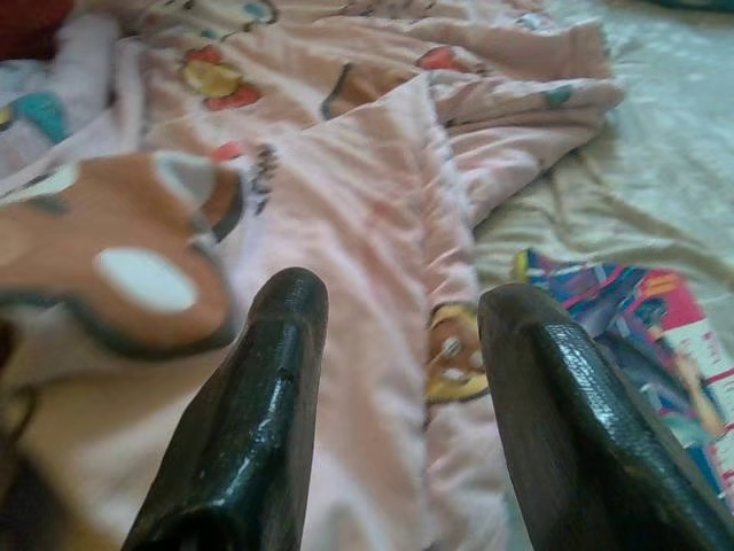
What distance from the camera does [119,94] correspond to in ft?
1.43

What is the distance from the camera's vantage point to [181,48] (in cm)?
54.1

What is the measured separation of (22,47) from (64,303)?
51.0cm

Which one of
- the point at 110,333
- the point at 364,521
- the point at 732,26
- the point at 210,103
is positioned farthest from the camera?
the point at 732,26

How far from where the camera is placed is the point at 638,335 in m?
0.34

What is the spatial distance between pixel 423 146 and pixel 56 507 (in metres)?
0.34

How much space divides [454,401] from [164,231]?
191mm

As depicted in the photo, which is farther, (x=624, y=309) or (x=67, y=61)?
(x=67, y=61)

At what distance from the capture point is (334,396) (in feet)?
0.87

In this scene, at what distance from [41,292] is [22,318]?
1.1 centimetres

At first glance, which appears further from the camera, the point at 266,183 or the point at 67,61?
the point at 67,61

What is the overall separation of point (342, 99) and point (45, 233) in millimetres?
376

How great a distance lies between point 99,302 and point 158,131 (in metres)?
0.30

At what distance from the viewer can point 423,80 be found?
0.46 m

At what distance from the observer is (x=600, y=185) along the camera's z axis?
0.49m

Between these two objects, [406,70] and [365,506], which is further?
[406,70]

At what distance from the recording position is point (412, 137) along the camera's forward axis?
402 millimetres

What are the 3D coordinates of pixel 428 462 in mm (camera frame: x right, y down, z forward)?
(34, 105, 257)

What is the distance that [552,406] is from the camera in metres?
0.06

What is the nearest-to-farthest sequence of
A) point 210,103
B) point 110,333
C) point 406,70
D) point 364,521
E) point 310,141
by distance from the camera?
point 110,333 → point 364,521 → point 310,141 → point 210,103 → point 406,70

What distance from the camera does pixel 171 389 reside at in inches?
7.89

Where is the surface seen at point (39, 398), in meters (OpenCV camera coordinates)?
(-0.128, 0.049, 0.180)

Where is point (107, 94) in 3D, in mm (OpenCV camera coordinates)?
(-238, -164, 423)
